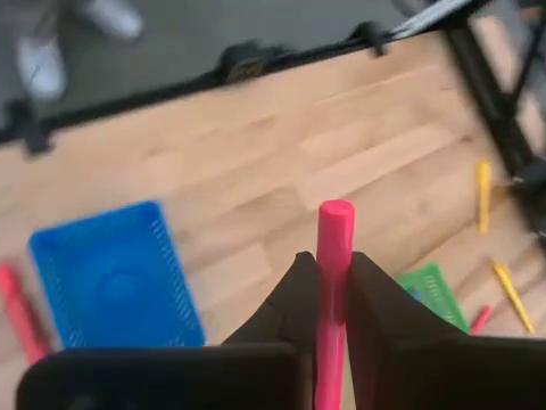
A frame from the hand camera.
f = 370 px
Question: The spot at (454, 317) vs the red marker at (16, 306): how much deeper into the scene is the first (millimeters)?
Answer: 142 millimeters

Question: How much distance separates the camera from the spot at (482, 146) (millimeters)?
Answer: 651 millimeters

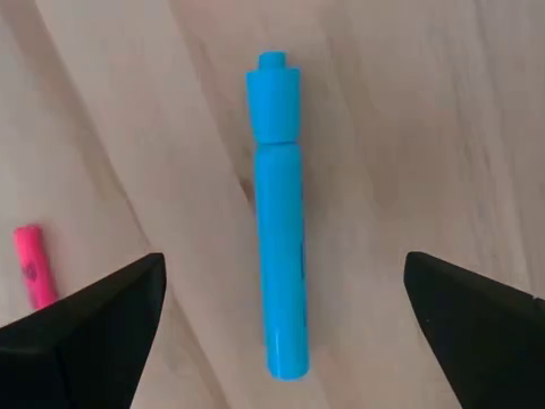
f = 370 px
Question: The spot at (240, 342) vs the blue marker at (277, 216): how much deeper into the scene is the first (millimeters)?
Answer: 33 millimeters

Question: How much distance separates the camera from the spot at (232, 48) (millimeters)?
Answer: 130 millimeters

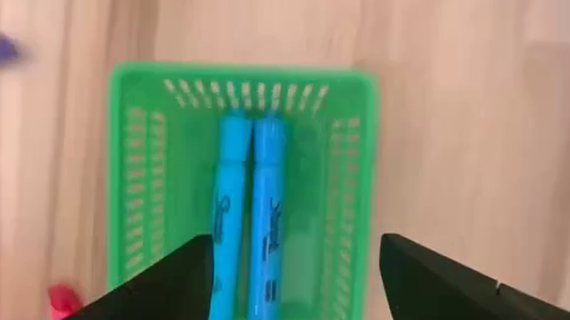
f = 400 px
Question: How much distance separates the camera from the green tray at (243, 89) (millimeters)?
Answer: 187 millimeters

